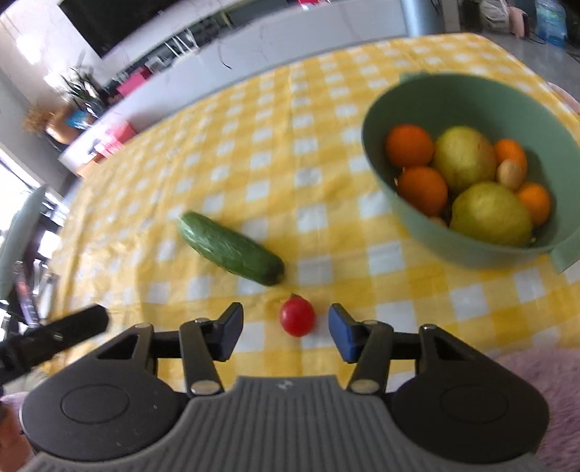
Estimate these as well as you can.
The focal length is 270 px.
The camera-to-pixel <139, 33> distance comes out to 125.6 centimetres.
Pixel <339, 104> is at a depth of 34.0 centimetres.
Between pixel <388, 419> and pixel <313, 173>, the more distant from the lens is pixel <313, 173>.
